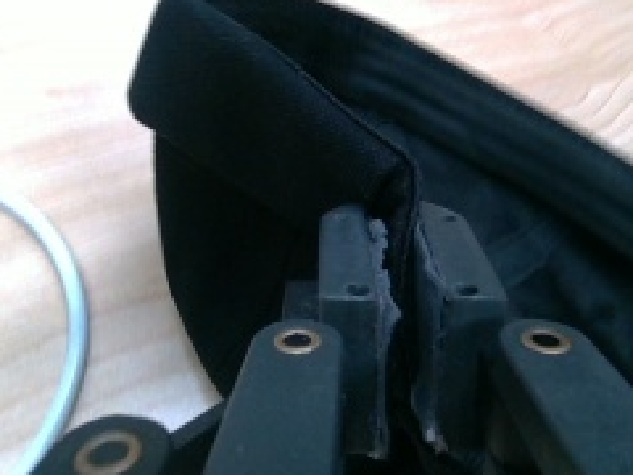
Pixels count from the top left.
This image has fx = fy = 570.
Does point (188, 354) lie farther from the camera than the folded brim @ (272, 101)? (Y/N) Y
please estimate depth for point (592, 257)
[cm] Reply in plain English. Relative to the camera, point (592, 257) sits at a depth of 21.4 centimeters.
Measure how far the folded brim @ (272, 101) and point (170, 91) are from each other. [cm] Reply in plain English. Between the folded brim @ (272, 101) and point (170, 91), the distance is 3.4 centimeters.
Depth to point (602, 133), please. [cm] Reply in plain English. Point (602, 133) has a depth from the camera of 27.8 centimeters.
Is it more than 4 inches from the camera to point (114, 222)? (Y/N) Y
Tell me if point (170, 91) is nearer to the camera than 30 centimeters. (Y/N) Y
